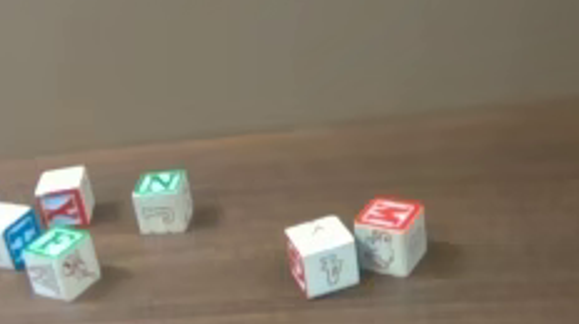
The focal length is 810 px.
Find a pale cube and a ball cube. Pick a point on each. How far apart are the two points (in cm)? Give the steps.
Pale cube: pixel (58, 257), depth ≈ 45.2 cm
Ball cube: pixel (325, 270), depth ≈ 42.7 cm
Offset across the image ≈ 14.8 cm
Depth offset = 45.2 - 42.7 = 2.5 cm
Straight-line distance = √(offset across the image² + depth offset²) = √(14.8² + 2.5²) = 15.0 cm
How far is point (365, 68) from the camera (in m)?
0.616
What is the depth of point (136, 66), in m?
0.623
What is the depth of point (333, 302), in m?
0.426
